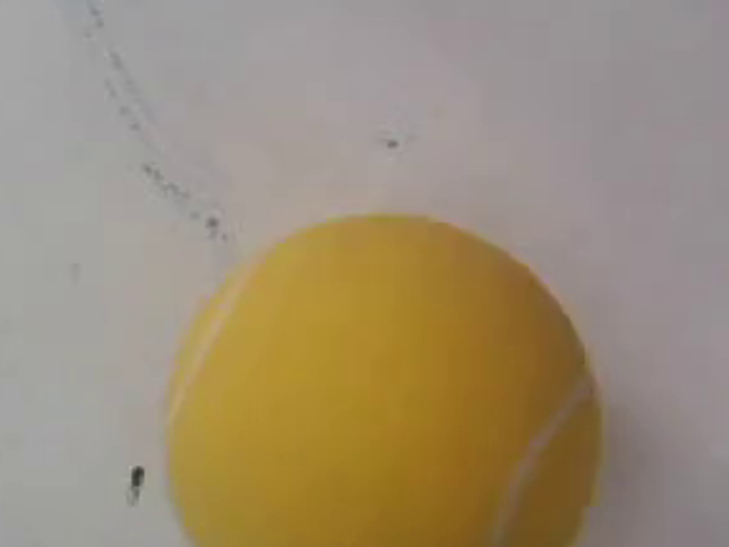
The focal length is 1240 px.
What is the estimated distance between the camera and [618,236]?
20.5 centimetres

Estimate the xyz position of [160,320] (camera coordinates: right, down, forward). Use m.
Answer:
(-0.032, 0.008, 0.200)

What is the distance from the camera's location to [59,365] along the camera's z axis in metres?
0.200

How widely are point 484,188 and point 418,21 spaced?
0.028 m

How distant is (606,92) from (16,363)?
0.340 ft

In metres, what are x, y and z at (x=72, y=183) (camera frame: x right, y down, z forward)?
(-0.045, -0.014, 0.198)

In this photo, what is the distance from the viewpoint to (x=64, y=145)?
0.648 ft

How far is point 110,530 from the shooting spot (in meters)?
0.202

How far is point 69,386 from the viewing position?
20.0 cm

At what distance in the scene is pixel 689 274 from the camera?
206mm

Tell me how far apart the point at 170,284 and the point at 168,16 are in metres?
0.042

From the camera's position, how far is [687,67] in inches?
8.01

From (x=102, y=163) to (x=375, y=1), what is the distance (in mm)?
50

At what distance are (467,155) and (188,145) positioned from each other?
0.145 feet

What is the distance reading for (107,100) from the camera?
0.197 metres

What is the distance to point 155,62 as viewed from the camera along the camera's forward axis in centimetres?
19.8

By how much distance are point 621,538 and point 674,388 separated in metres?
0.027

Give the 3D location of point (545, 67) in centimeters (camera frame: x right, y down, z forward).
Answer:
(2.9, -3.3, 20.2)
